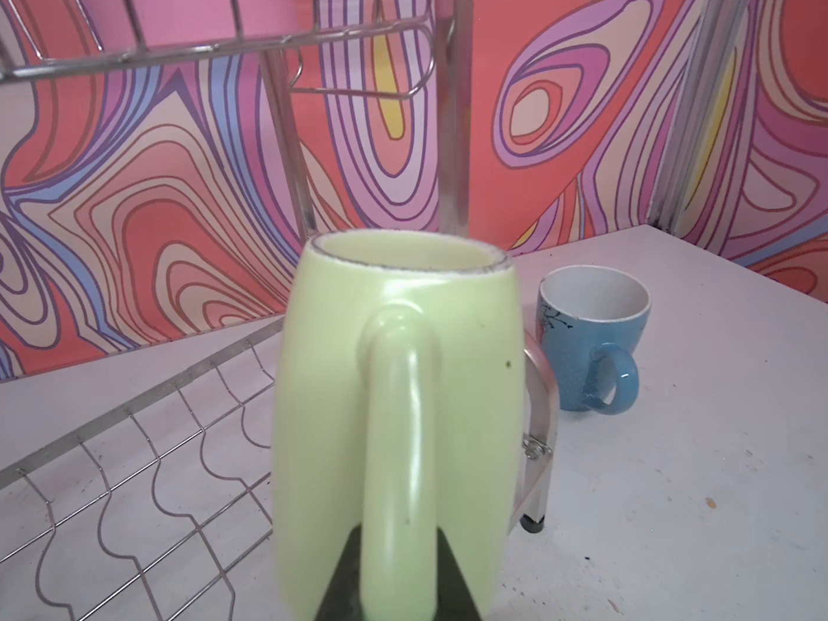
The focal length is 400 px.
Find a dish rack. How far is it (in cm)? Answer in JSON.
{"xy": [33, 524], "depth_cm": 31.7}
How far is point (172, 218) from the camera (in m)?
0.476
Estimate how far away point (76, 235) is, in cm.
45.4
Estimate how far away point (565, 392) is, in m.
0.339
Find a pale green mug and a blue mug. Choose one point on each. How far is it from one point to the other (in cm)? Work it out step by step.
Pale green mug: at (401, 368), depth ≈ 8.0 cm
Blue mug: at (593, 301), depth ≈ 35.4 cm
Gap across the image ≈ 17.9 cm
Depth gap = 35.4 − 8.0 = 27.4 cm
Distance = √(gap across the image² + depth gap²) = √(17.9² + 27.4²) = 32.7 cm
